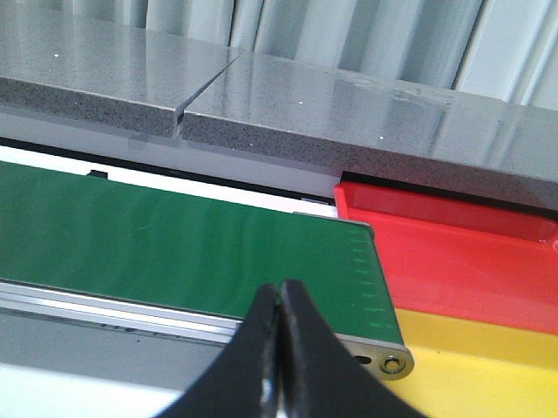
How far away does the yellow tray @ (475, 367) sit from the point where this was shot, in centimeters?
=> 34.7
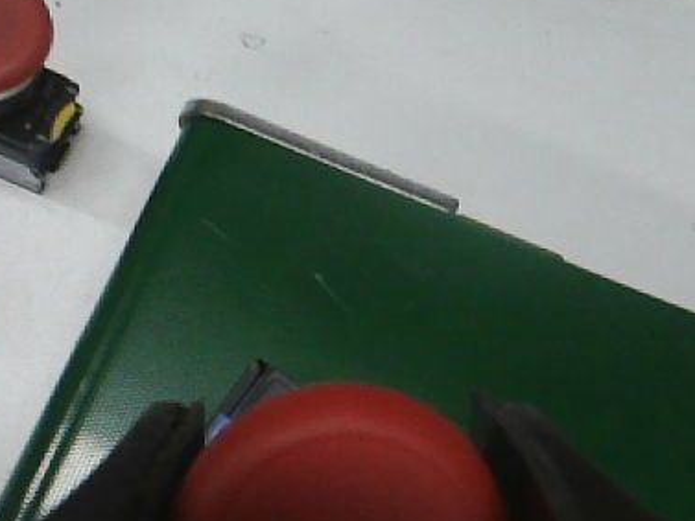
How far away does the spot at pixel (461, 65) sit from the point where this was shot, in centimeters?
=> 35.5
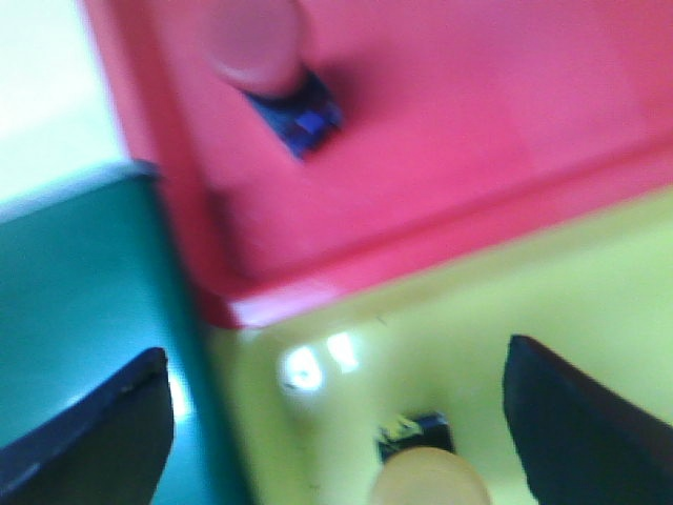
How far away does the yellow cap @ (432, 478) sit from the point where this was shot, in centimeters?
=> 15.3
